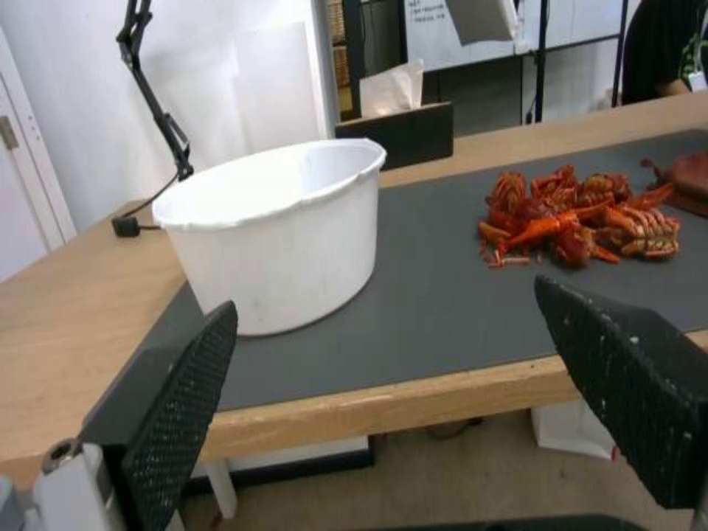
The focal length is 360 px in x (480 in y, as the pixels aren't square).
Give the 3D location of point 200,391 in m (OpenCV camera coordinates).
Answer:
(-0.037, 0.023, 0.087)

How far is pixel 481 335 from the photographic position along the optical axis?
0.885ft

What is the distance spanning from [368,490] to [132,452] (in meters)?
1.29

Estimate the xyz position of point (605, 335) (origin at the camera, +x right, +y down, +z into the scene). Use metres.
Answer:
(0.058, 0.012, 0.083)

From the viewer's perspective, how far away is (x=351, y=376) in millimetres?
253

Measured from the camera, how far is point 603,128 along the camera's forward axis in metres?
0.74

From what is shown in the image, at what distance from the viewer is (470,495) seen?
1128 mm

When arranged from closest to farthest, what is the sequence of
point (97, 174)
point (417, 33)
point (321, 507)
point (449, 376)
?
point (449, 376)
point (97, 174)
point (321, 507)
point (417, 33)

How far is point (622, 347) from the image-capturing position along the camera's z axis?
78 millimetres

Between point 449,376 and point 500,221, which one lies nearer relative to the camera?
point 449,376

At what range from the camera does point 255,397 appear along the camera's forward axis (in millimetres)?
248

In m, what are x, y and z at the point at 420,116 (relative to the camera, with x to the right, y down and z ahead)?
(0.130, -0.218, 0.698)

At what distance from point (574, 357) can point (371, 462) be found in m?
1.27

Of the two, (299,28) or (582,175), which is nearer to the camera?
(582,175)

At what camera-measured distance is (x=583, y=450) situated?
1129 mm

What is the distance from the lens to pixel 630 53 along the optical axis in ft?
5.52

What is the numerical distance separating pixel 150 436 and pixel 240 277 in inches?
8.78

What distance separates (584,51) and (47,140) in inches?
118.65

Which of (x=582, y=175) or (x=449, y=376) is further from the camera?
(x=582, y=175)

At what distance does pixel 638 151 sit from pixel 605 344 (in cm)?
67.1

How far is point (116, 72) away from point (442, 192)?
781mm

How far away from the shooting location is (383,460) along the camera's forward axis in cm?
127.4

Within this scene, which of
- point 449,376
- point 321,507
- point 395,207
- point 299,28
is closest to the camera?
point 449,376
